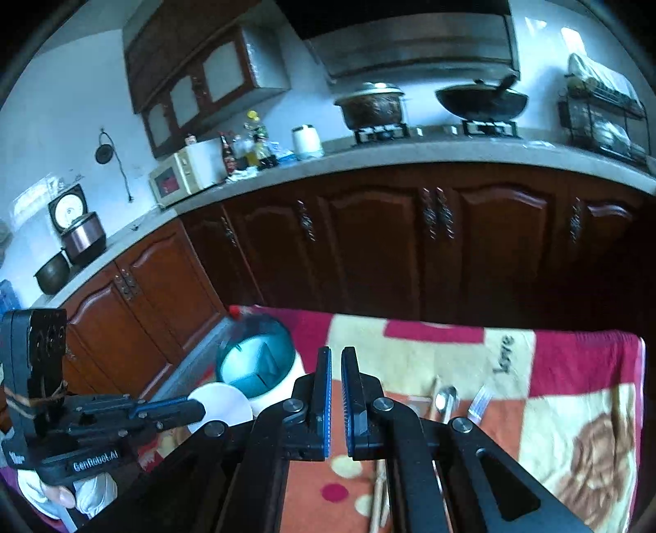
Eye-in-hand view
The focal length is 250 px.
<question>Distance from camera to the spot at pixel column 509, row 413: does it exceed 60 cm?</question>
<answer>no</answer>
